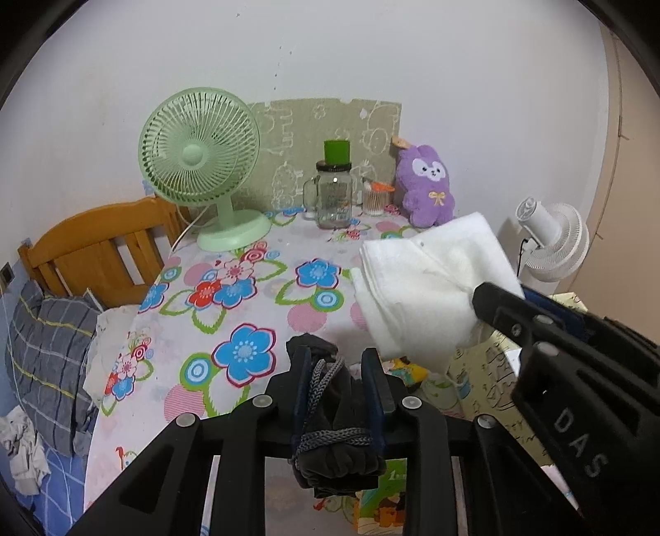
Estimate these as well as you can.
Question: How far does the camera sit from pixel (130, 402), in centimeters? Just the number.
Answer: 21.8

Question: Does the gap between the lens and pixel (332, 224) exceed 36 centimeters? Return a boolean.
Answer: true

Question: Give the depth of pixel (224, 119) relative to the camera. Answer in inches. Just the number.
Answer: 11.7

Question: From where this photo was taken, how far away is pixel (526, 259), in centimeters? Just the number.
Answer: 64.8

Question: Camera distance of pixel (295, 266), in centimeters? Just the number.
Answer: 43.0

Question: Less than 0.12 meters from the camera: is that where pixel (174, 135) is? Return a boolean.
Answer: false

